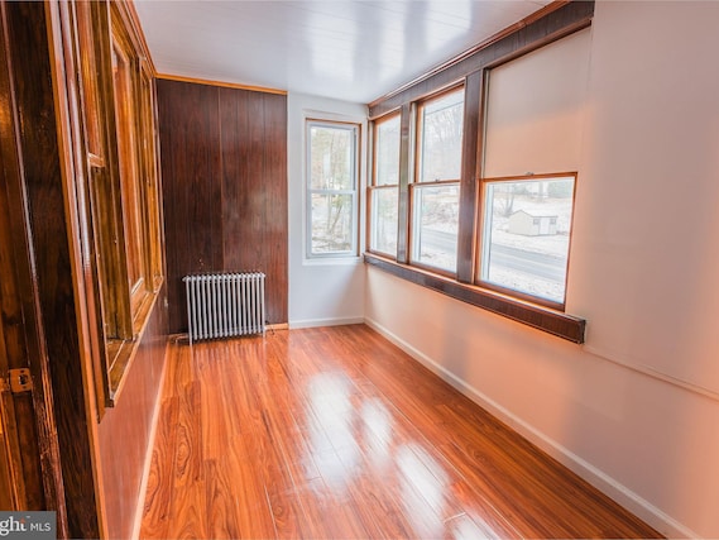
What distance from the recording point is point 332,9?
2.23 m

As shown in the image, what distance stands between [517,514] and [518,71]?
8.01 ft

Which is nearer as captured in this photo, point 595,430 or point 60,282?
point 60,282

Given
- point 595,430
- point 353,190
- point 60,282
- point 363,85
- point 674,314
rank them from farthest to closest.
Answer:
point 353,190 → point 363,85 → point 595,430 → point 674,314 → point 60,282

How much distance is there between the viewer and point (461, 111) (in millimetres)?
3039

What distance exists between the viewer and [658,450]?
5.65 feet

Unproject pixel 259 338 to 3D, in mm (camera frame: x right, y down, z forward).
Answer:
(-1045, 717, 4265)

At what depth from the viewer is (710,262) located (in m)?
1.51

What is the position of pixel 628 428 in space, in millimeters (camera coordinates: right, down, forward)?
(1262, 740, 1840)

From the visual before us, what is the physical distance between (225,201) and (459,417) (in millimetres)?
2990

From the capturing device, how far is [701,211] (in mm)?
1530

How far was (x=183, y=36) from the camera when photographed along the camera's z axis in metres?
2.75

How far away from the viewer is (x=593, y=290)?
1986 millimetres

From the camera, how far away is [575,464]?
2108 millimetres

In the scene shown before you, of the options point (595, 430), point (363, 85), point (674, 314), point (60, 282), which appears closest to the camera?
point (60, 282)

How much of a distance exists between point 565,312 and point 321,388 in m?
1.84

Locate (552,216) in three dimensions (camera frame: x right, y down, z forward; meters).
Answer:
(1.12, -0.31, 2.28)

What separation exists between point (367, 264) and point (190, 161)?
2126mm

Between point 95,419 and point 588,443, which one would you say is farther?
point 588,443

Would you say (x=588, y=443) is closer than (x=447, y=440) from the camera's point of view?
Yes

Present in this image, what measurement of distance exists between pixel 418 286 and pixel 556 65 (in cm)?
202

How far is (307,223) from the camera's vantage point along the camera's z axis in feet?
14.7

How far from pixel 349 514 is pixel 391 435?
2.22 ft
